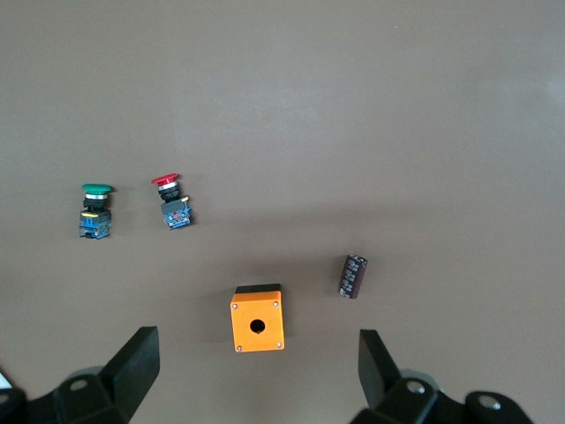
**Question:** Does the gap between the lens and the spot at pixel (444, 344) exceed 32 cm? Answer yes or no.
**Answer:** yes

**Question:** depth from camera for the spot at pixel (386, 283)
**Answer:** about 54.8 cm

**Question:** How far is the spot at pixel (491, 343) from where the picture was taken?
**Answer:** about 56.7 cm

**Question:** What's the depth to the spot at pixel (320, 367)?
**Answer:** about 57.5 cm

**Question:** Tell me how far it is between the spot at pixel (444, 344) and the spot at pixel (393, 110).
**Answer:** about 39.2 cm

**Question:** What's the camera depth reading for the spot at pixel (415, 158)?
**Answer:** about 51.3 cm

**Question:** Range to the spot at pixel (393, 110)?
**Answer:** about 50.1 cm

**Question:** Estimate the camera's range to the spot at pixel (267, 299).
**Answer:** about 49.2 cm

